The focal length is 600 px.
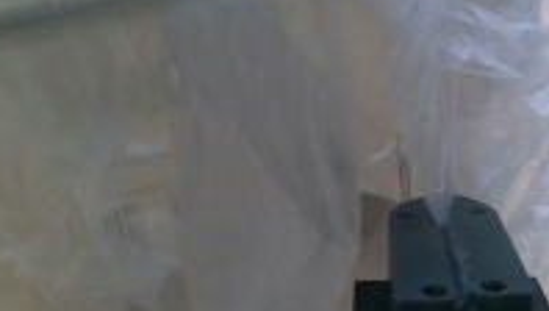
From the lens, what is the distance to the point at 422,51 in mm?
125

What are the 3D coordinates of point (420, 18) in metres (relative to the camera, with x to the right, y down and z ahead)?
(0.030, -0.028, 0.123)

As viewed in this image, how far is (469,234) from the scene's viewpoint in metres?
0.10

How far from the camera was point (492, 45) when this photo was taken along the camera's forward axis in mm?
147

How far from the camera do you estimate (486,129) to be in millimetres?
152

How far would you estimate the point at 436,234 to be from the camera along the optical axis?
0.10 meters

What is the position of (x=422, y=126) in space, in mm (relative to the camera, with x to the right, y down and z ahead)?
(32, -6, 129)

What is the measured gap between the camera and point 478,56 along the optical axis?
0.14m

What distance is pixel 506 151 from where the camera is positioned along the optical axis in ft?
0.51

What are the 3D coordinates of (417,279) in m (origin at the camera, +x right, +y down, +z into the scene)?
(0.020, 0.017, 0.083)

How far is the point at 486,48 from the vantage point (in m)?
0.15

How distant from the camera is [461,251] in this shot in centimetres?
8.9
